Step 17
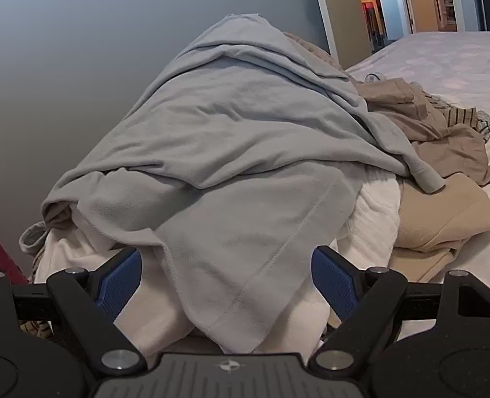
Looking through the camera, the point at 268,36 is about 255 millimeters away.
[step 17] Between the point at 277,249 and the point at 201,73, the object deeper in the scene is the point at 201,73.
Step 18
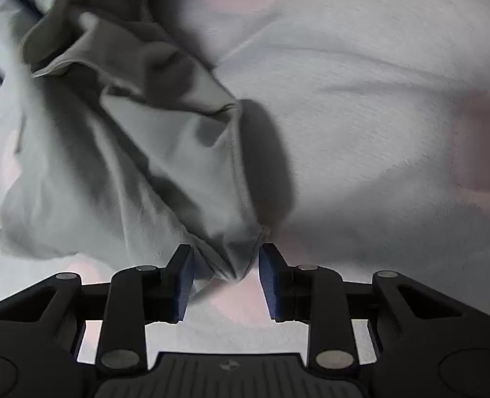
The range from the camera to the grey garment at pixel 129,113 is 162 millimeters.
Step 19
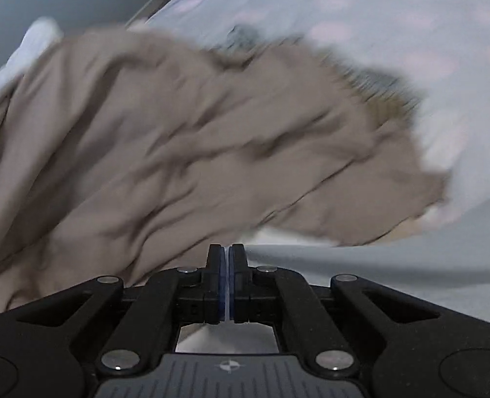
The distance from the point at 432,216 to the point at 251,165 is 202 millimeters.
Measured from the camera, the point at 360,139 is 332 millimeters away.
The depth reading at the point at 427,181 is 350 millimeters.
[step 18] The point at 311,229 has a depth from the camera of 152 millimeters.
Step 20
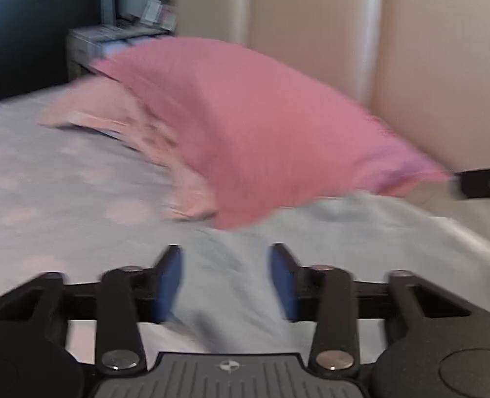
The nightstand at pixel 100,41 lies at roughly 1296 millimeters from the camera.
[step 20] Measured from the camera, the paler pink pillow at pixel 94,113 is 820 millimeters away.
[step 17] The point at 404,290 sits 89 millimeters from the camera.
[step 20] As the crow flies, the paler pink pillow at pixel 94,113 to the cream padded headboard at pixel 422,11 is 789 millimeters.
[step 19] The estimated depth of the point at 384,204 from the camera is 315 millimeters.
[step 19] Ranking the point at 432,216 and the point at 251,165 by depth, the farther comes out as the point at 432,216.
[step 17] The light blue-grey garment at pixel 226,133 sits 209 millimeters from the camera.
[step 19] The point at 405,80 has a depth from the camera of 451 millimeters.
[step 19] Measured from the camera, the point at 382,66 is 502 millimeters away.
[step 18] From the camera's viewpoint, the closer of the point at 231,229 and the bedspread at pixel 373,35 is the bedspread at pixel 373,35.
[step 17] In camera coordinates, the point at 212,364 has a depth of 62 millimeters.
